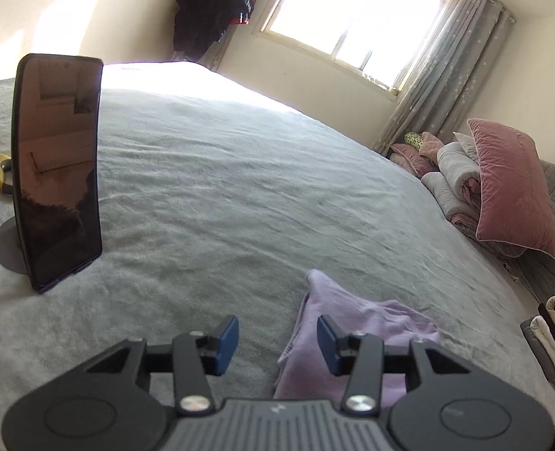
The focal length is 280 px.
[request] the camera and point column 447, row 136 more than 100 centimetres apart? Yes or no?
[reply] Yes
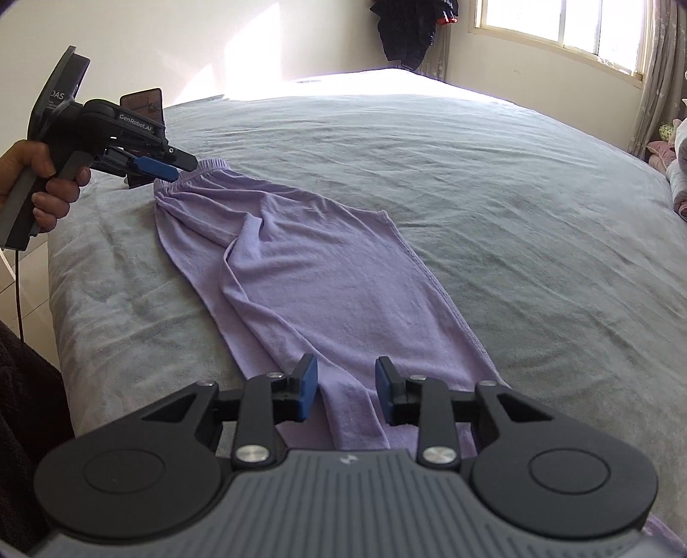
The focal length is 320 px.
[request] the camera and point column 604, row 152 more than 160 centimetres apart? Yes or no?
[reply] No
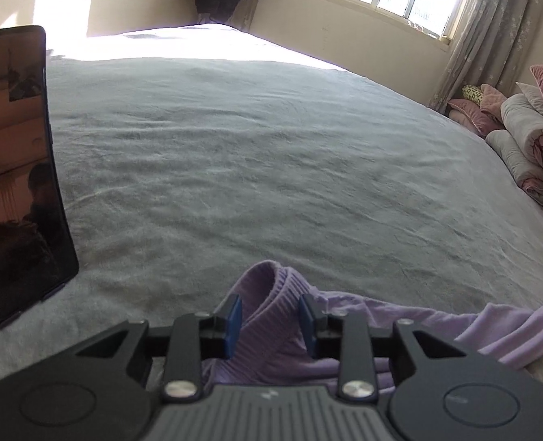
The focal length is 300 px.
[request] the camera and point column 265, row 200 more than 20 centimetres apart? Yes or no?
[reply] Yes
